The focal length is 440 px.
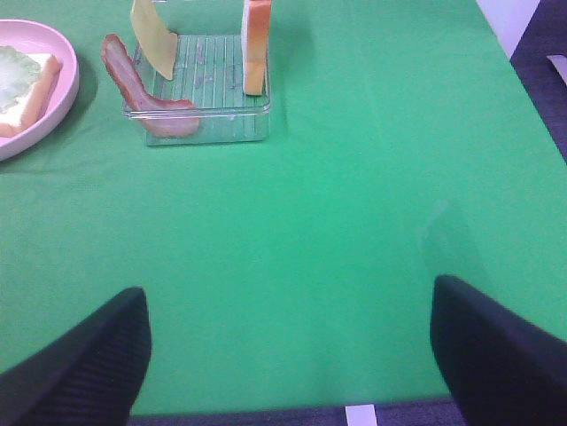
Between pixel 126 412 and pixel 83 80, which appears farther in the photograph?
pixel 83 80

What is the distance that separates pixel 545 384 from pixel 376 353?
0.878 ft

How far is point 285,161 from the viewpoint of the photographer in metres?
0.427

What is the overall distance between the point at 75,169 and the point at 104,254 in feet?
0.327

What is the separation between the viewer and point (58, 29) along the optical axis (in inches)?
21.28

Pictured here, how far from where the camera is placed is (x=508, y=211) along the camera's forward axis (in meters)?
0.395

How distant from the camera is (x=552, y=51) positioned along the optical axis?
1.723 m

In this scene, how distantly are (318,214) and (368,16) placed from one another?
0.300 meters

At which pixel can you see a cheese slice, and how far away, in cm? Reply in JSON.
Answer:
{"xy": [152, 40], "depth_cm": 46.9}

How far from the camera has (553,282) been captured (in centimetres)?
35.7

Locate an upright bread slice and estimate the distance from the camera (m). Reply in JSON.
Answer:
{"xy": [255, 45], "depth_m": 0.418}

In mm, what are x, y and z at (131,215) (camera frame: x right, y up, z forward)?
(-134, -16, 392)

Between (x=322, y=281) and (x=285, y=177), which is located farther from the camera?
(x=285, y=177)

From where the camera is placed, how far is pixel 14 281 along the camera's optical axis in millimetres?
357

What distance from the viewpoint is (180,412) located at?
0.305m

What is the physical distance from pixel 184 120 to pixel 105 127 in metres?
0.094

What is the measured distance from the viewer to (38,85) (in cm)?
45.6

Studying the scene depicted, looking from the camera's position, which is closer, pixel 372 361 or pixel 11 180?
pixel 372 361

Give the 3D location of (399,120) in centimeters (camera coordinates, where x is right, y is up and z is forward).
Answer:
(11.9, 7.9, 45.8)
